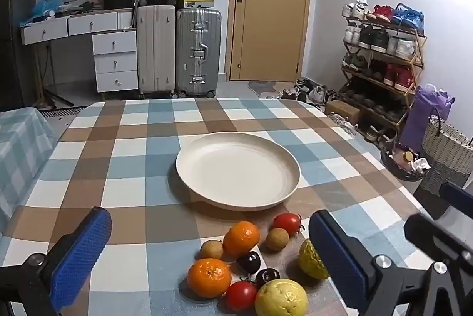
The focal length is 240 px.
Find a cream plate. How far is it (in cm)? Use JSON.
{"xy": [238, 171], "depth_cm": 39.2}
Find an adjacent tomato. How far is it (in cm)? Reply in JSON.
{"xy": [239, 296], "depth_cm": 18.5}
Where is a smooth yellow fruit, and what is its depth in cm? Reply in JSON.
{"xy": [280, 305], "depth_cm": 15.9}
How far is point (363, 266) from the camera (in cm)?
6.1
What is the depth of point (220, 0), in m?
2.13
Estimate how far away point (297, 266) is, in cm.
23.7
